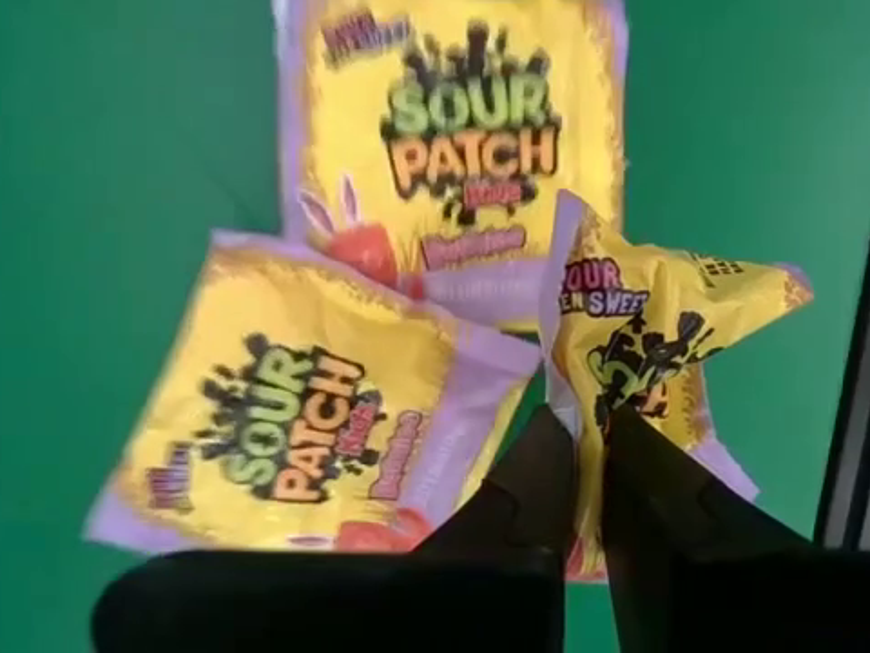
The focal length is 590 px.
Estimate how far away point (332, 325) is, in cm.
13.3
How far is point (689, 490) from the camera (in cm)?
7.1
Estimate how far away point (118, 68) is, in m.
0.122
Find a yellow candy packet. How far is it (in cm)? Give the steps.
Position in the image: (452, 111)
Edges: (281, 165), (622, 165)
Size in pixels = 622 - 281 = 341 px
Actual size ~ 7.8 cm
Depth = focal length * actual size / size in pixels = 590 * 7.8 / 341 = 13.5 cm
